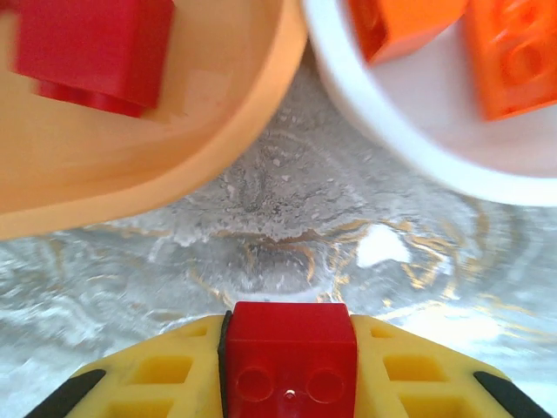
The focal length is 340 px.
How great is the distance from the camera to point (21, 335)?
14.6 centimetres

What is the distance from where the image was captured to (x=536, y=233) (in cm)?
13.6

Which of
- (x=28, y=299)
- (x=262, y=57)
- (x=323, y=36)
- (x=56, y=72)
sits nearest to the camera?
(x=323, y=36)

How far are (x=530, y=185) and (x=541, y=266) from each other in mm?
95

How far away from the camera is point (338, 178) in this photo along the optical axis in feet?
0.439

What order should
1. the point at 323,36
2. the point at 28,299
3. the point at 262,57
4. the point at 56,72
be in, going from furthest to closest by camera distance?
the point at 28,299
the point at 262,57
the point at 56,72
the point at 323,36

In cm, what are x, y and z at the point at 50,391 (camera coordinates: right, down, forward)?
(-10.3, 8.1, 15.0)

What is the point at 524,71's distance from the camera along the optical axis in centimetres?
11.2

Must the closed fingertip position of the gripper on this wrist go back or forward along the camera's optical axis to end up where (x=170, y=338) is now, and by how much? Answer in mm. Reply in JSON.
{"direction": "back", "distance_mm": 17}

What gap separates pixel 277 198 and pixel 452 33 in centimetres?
8.5

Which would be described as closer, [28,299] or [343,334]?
[343,334]

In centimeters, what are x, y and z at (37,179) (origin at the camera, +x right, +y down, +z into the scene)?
(-9.6, -1.2, 13.2)

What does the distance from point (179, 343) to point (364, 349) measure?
39 mm

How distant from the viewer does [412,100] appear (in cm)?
12.3

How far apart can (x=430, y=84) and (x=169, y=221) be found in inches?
4.39

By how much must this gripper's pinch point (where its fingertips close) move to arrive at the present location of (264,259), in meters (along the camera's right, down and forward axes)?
(-0.009, -0.015, 0.046)

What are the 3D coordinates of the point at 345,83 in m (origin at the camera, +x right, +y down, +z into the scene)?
(0.011, -0.023, 0.061)

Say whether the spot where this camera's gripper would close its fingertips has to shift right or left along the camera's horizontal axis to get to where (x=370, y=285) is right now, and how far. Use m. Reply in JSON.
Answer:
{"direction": "right", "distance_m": 0.035}

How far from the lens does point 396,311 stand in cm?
14.2

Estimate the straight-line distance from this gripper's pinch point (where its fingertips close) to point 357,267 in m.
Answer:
0.056

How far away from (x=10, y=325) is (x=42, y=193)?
6.2 cm

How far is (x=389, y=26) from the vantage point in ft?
0.297

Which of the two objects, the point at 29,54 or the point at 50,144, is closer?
the point at 29,54

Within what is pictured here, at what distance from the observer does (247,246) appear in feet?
0.454

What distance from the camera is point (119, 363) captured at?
65 mm

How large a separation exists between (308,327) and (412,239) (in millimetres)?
73

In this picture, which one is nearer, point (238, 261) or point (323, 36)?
point (323, 36)
